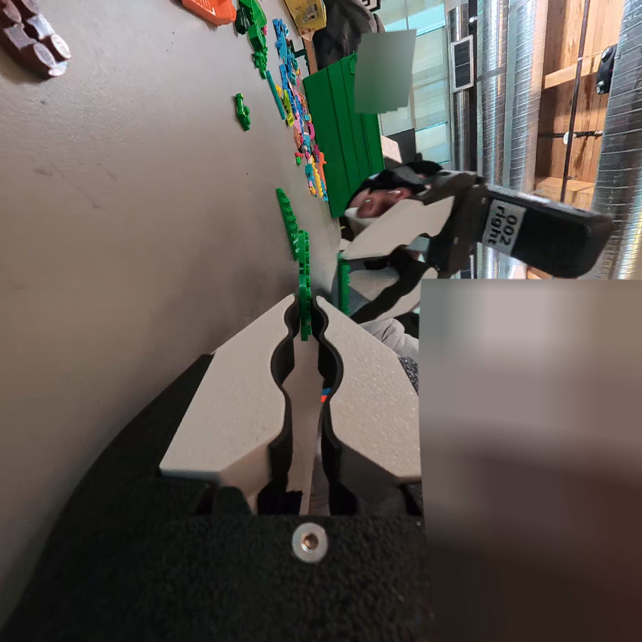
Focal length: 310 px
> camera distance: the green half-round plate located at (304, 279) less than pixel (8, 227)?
No.
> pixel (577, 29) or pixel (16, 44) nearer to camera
Pixel (16, 44).
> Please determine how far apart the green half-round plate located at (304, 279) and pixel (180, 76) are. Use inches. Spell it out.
Four inches.
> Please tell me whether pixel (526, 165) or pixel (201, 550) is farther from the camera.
Pixel (526, 165).
